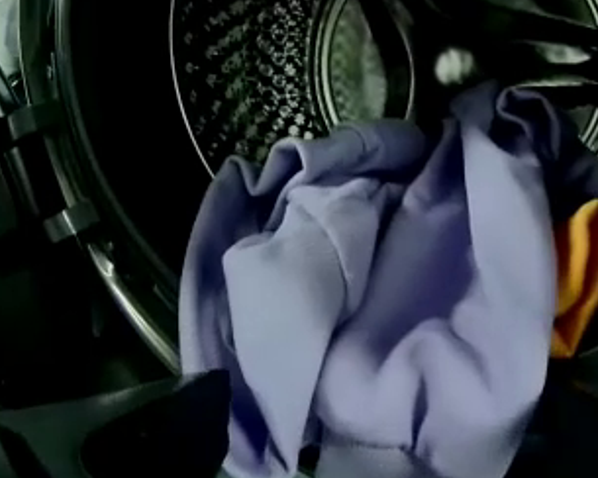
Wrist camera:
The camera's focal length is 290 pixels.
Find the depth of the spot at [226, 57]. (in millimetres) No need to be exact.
~372 mm
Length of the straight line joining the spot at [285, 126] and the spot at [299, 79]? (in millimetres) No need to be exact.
~94 mm
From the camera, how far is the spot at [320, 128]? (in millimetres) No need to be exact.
~541 mm
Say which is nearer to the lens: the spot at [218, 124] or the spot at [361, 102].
the spot at [218, 124]
